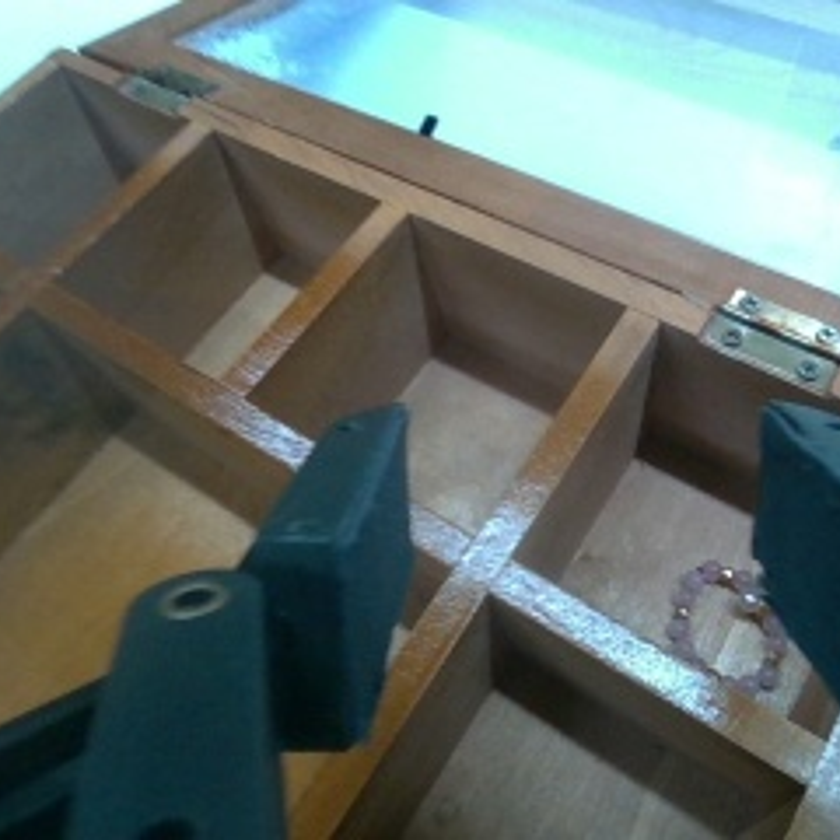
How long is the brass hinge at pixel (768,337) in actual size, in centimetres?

2.5 centimetres

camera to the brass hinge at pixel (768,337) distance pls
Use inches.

5.7 inches

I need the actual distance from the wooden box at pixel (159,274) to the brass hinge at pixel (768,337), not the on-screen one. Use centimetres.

15.2 centimetres

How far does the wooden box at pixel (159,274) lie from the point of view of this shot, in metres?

0.198 metres

